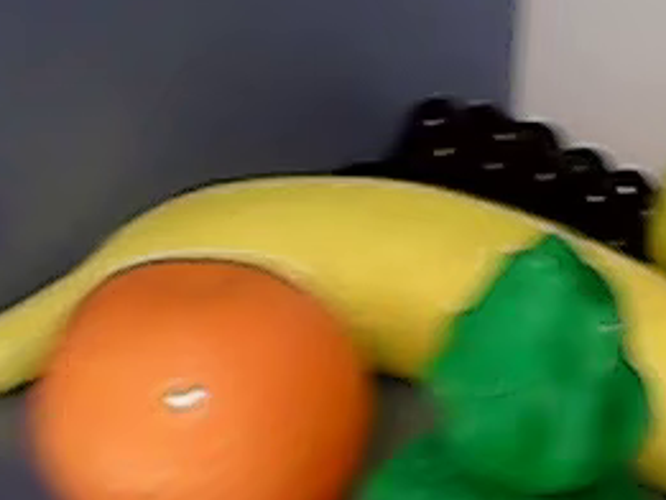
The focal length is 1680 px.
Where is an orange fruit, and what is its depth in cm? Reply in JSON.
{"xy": [200, 409], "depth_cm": 25.3}
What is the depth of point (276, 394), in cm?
25.7
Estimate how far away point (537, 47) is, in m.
0.43
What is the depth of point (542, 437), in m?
0.20
